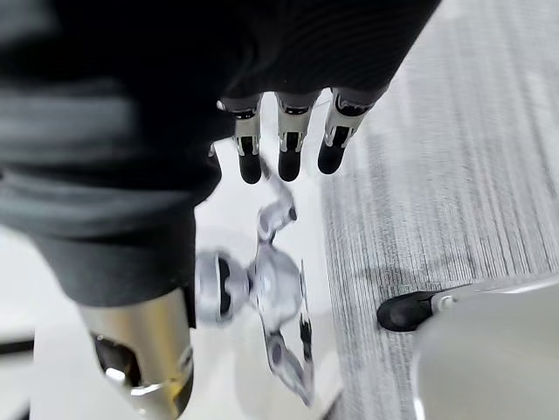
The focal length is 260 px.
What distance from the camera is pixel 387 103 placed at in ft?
1.879

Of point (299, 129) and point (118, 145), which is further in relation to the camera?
point (299, 129)

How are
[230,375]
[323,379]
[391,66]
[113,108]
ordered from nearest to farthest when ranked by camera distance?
[113,108] < [391,66] < [230,375] < [323,379]

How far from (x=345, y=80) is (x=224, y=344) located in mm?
238

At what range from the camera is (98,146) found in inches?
1.78

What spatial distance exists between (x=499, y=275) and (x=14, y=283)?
60.1 centimetres

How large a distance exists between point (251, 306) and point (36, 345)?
0.188 metres

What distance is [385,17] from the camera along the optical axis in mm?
57

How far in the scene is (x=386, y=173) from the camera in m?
0.553

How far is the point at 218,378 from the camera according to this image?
0.231m

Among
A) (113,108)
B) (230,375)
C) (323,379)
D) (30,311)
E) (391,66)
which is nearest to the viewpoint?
(113,108)

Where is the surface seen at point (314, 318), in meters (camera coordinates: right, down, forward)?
(0.073, 0.173, 0.460)

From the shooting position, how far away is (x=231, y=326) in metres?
0.256

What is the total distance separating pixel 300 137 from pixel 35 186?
0.415ft

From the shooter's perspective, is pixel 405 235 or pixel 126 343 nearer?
pixel 126 343

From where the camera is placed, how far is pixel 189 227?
2.55 inches

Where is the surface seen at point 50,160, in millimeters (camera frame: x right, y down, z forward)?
(-37, -10, 44)

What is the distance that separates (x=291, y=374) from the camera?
1.107 ft

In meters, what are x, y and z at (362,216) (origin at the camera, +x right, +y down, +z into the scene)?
(0.191, -0.007, 0.560)

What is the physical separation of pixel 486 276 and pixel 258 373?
1.386ft

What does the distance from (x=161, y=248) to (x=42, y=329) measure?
0.418 feet

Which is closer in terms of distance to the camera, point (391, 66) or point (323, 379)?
point (391, 66)

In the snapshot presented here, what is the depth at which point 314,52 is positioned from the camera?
0.063 meters
